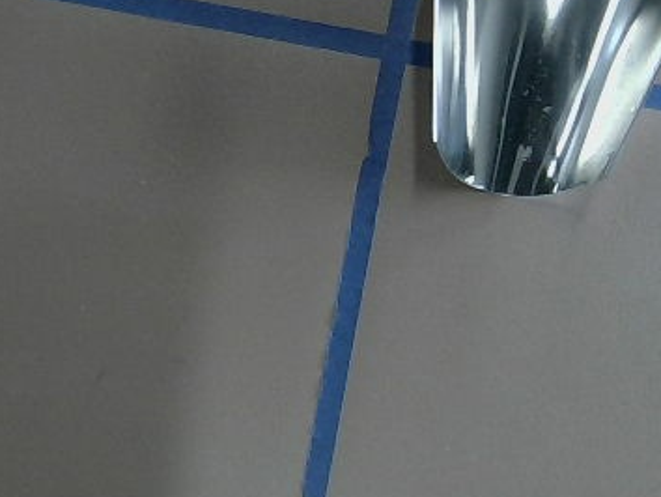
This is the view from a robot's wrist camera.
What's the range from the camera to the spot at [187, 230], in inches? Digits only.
13.4

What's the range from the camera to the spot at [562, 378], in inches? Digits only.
13.8

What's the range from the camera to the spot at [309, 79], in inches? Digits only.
13.5

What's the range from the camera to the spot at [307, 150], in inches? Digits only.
13.5

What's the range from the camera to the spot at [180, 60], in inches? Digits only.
13.4

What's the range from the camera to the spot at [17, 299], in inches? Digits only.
13.3

